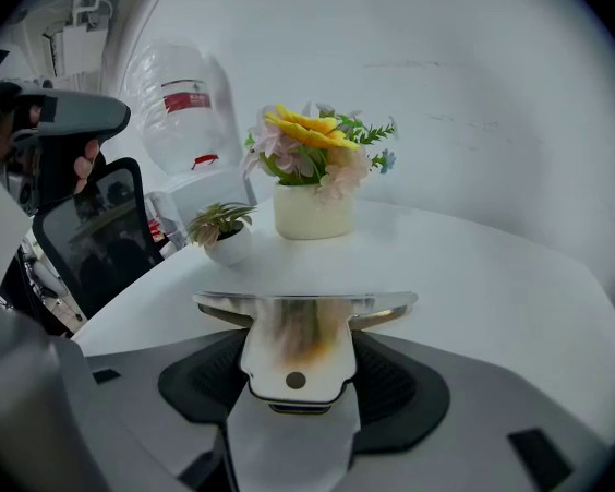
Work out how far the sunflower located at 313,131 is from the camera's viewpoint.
approximately 4 inches
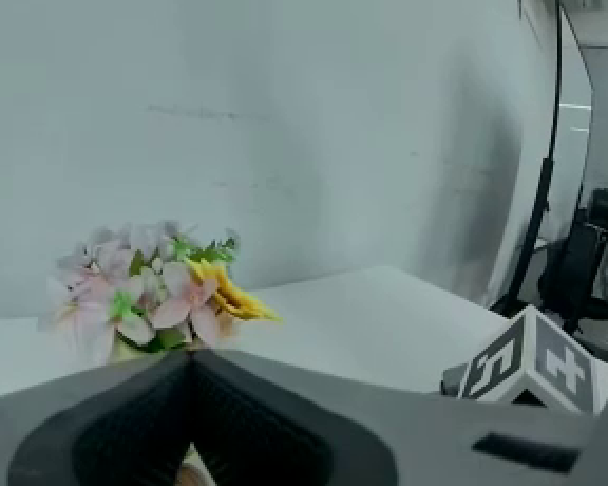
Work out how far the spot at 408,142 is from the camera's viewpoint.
approximately 37 inches
